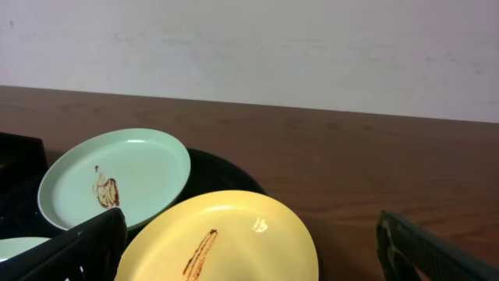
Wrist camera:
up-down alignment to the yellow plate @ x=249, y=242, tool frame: down: 13 cm
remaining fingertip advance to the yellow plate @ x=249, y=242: 12 cm
